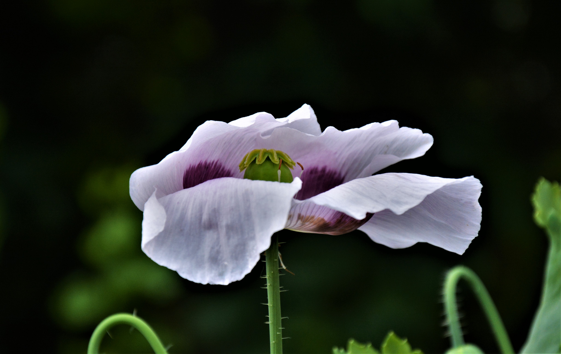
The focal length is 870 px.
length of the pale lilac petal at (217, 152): 57 mm
